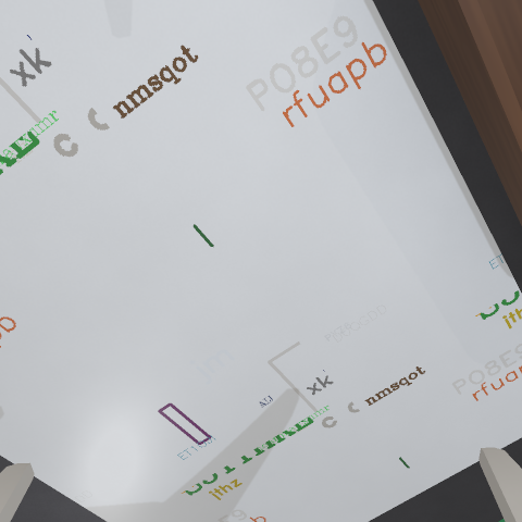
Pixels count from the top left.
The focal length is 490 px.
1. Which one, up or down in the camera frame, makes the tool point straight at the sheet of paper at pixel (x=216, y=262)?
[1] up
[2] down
[1] up
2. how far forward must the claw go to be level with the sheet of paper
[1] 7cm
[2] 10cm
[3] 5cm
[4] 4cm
[1] 7cm
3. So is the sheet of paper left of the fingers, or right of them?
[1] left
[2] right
[1] left
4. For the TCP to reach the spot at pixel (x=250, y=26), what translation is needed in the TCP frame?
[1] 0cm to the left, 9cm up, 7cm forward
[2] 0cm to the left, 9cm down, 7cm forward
[1] 0cm to the left, 9cm up, 7cm forward
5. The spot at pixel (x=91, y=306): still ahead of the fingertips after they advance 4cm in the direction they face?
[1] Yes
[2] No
[1] Yes
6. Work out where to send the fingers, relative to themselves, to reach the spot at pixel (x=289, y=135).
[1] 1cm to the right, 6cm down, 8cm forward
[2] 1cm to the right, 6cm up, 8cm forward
[2] 1cm to the right, 6cm up, 8cm forward
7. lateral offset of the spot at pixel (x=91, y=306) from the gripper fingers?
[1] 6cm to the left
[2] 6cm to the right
[1] 6cm to the left
